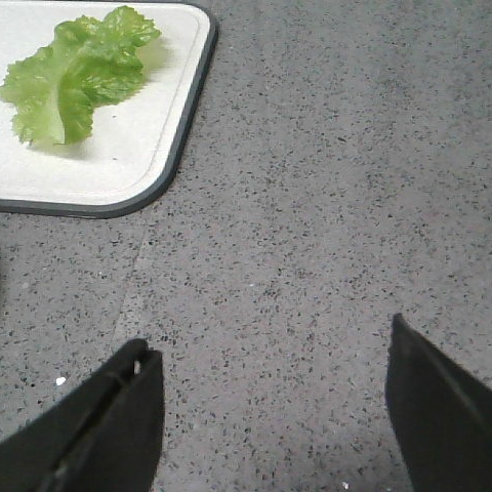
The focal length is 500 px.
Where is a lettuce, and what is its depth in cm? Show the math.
Pixel: (88, 69)
Edges: (14, 130), (146, 19)
Size in the image = sqrt((146 - 14)^2 + (130 - 19)^2) = 172 px
Physical size ≈ 13.8 cm
Depth = focal length * physical size / size in the image = 500 * 13.8 / 172 = 40.1 cm
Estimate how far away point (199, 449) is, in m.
0.244
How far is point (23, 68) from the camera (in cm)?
41.1
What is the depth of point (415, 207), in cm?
32.3
